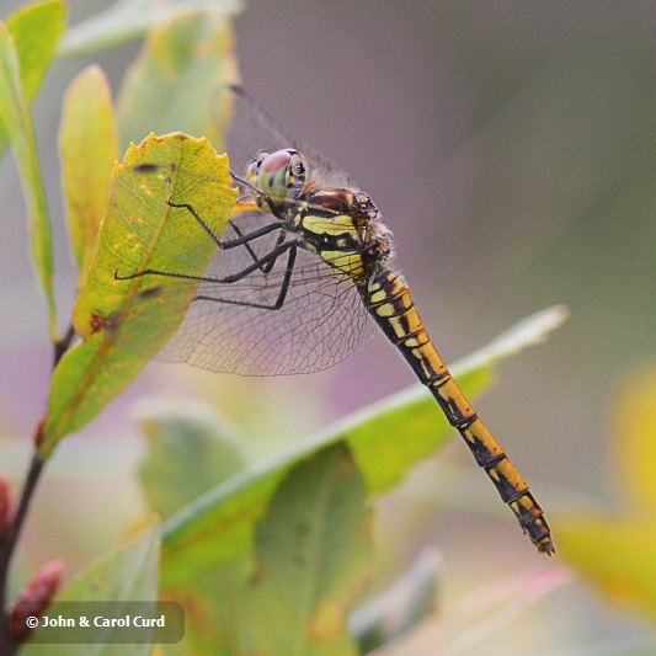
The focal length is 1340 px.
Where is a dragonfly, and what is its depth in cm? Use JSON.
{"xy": [316, 289], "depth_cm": 8.7}
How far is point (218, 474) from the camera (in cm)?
7.4
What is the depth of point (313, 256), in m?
0.087
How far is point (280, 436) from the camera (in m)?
0.102
